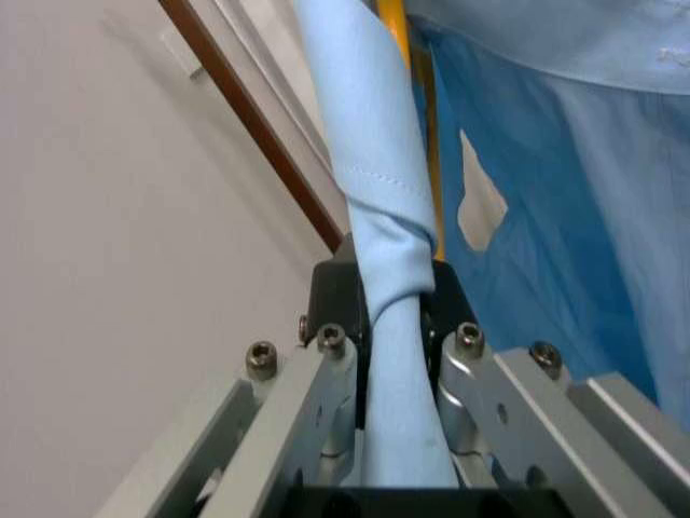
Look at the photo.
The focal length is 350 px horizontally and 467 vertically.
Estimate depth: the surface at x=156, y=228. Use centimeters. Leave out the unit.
59.8
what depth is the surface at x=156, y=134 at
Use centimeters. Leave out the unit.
67.7
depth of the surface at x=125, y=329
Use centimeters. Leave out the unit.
49.7
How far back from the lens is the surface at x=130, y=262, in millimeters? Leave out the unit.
540
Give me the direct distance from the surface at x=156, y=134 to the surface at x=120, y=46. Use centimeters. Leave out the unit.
15.7
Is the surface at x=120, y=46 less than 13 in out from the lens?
No
